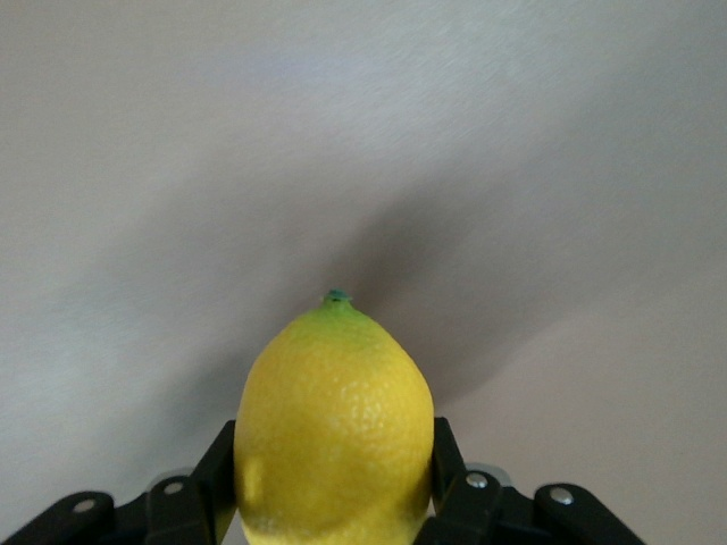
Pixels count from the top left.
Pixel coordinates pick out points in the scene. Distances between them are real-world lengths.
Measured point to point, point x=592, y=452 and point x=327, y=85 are 0.188 m apart.
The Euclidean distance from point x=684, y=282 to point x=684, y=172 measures 0.044 m.
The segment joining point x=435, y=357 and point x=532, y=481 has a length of 0.077 m.
